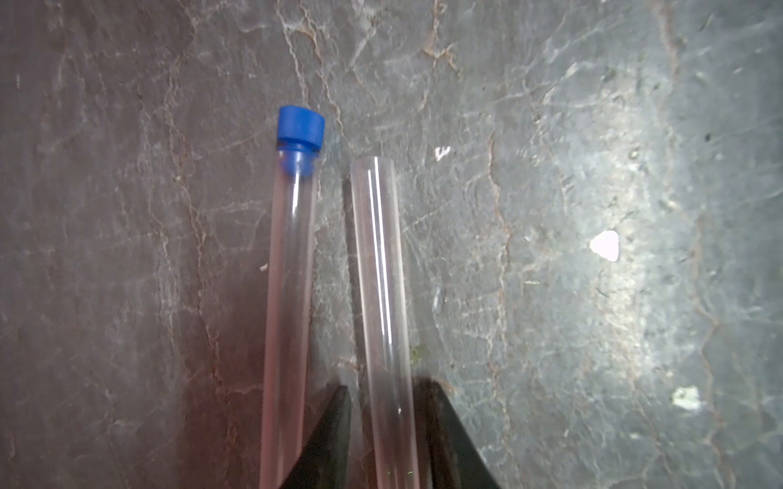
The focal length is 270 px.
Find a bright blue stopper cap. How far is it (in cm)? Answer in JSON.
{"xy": [300, 123], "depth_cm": 9.2}
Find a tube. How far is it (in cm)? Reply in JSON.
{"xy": [373, 186], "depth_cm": 10.0}
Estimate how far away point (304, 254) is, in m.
0.11
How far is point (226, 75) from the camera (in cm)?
11.4
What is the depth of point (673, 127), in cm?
8.4
